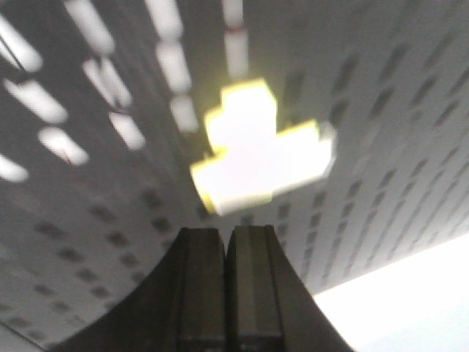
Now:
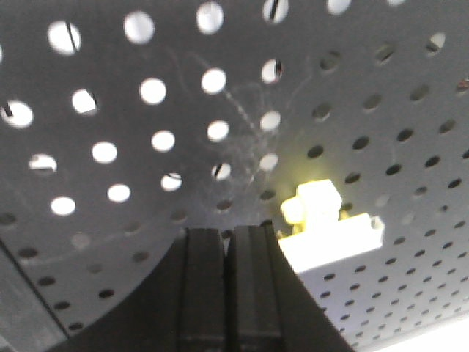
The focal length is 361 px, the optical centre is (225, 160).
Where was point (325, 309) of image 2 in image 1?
[285, 228]
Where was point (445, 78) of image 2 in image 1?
out of view
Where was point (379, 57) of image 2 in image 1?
out of view
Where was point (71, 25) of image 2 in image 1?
out of view
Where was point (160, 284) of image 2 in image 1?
on the gripper
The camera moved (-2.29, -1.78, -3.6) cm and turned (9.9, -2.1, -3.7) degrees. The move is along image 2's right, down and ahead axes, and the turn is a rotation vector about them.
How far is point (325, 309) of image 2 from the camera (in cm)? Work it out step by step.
In image 1: (285, 228)
Lens distortion: small
Corrected for the turn = (285, 228) rotated by (-9.9, 2.1, 3.7) degrees = (295, 301)
Disparity in x = 295 − 325 = -30 px
Pixels from centre = 295 − 225 = 70 px
Depth = (focal length × move right − pixels from centre × move ahead) ÷ disparity = (361 × (-2.29) − 70 × (-3.6)) ÷ (-30) = (-826.69 − (-252)) ÷ (-30) = -574.69 ÷ (-30) = 19.2 cm
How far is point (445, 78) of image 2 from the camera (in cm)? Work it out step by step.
In image 1: out of view, so can't triangulate
Depth by eye ≈ 12.3 cm
